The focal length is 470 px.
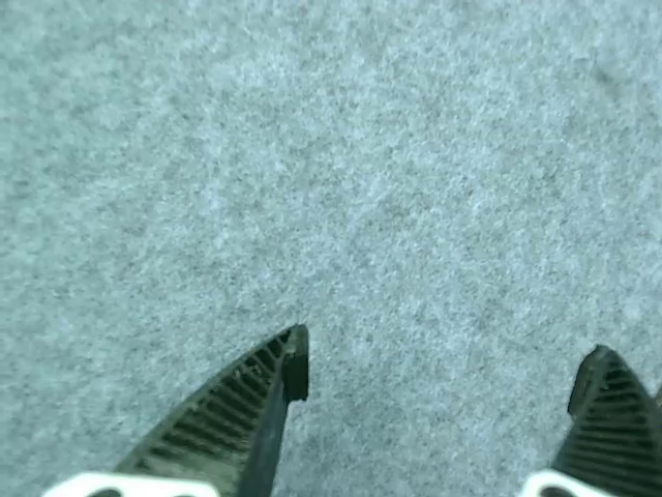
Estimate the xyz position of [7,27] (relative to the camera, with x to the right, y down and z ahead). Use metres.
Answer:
(-0.108, -0.071, 0.148)

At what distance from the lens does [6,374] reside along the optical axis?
14.0 cm

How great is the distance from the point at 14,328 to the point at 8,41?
3.56 inches

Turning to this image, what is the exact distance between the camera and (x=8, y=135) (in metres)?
0.14

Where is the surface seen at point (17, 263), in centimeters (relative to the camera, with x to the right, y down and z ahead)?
(-10.1, 0.5, 14.4)

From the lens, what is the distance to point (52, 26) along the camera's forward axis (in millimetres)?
151

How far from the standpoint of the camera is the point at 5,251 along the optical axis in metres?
0.14

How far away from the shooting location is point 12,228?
144mm

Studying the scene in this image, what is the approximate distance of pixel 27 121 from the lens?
0.477 feet

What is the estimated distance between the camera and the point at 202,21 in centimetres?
16.3

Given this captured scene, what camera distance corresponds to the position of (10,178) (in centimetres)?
14.5

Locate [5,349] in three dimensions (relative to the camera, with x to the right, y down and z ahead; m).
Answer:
(-0.102, 0.030, 0.140)

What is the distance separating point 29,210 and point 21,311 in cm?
3.1

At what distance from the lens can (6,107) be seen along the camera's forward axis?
146mm
